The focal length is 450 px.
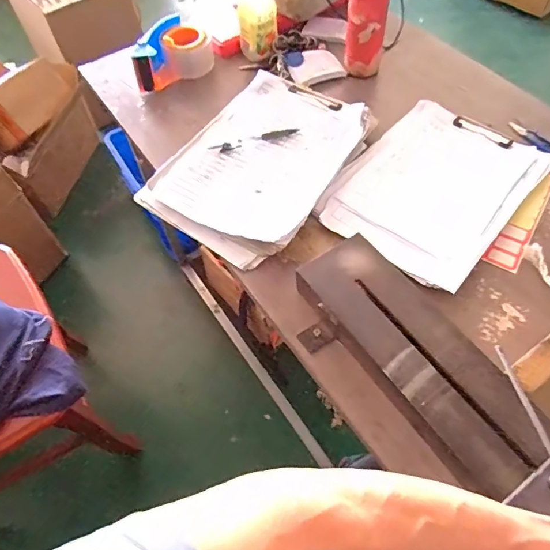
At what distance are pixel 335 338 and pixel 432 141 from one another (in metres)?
0.36

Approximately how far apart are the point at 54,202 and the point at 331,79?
1080 millimetres

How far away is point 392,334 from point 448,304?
102mm

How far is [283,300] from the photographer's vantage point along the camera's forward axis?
0.58m

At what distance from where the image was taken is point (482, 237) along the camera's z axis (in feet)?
1.96

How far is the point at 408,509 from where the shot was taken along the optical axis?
0.28 metres

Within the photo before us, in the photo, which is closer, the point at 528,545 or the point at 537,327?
the point at 528,545

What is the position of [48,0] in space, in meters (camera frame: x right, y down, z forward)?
(-0.785, -0.950, 1.567)

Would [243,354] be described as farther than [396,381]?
Yes

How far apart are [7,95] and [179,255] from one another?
2.176 ft

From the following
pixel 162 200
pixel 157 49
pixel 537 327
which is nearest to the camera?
pixel 537 327

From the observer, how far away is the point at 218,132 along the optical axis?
0.69 metres

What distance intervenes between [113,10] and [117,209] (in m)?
0.60

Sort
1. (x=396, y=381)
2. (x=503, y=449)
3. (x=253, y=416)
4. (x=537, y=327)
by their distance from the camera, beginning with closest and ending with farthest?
1. (x=503, y=449)
2. (x=396, y=381)
3. (x=537, y=327)
4. (x=253, y=416)

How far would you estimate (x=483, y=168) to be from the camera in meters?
0.66

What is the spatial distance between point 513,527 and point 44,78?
152.7cm

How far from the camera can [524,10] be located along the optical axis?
185.8 centimetres

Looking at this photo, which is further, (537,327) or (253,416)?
(253,416)

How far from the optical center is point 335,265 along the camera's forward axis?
0.54m

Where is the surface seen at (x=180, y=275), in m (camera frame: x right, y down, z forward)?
(-0.286, 0.001, 1.361)

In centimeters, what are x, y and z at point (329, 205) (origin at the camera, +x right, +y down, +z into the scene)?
(7.8, -9.9, 64.3)

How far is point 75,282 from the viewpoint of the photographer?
1.41 meters

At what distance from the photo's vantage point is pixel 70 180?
152.3 cm
